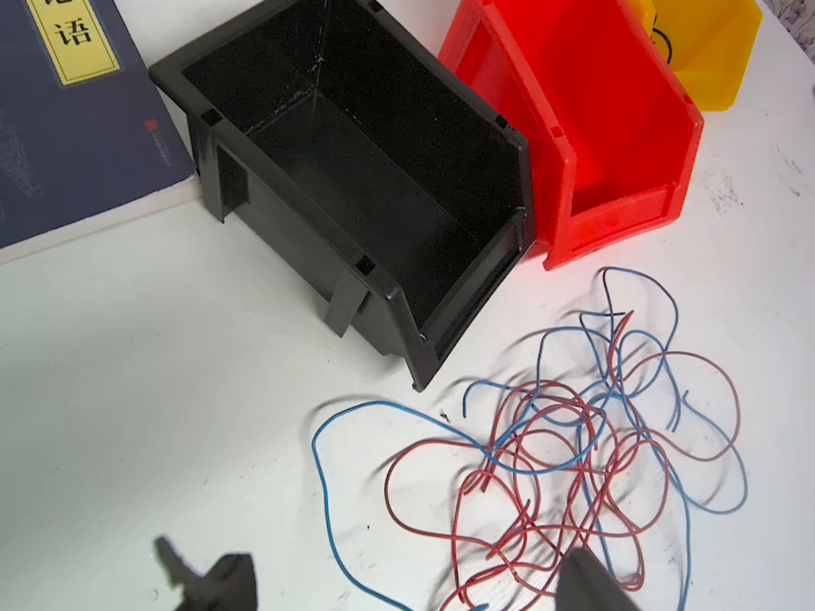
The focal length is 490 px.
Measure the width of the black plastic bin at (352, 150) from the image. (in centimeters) 12.6
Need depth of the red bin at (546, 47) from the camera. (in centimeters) 38.7
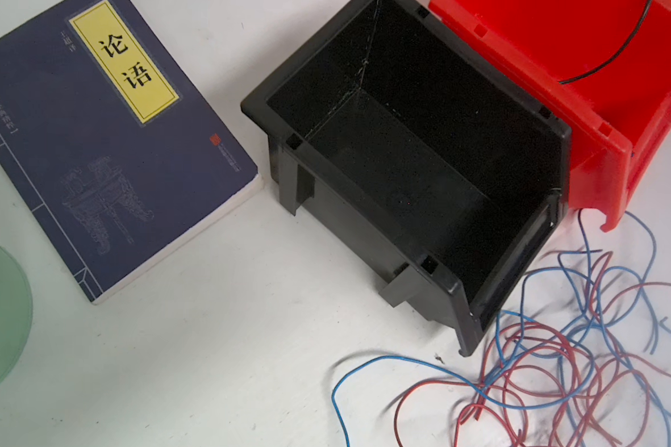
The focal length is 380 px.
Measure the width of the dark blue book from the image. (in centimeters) 12.7
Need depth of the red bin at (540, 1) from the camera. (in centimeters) 30.0
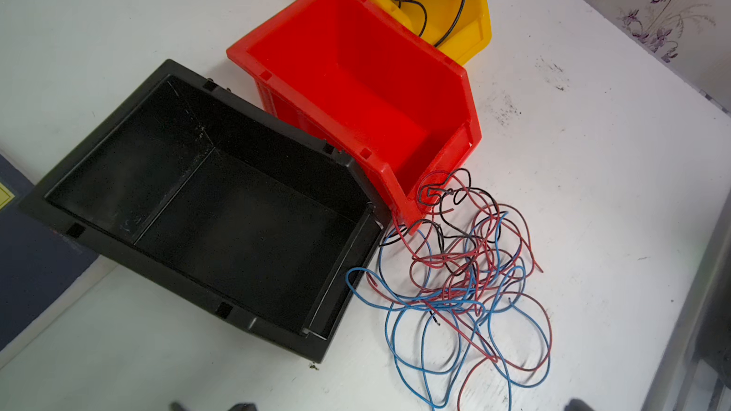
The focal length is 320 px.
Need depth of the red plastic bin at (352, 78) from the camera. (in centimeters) 33.1
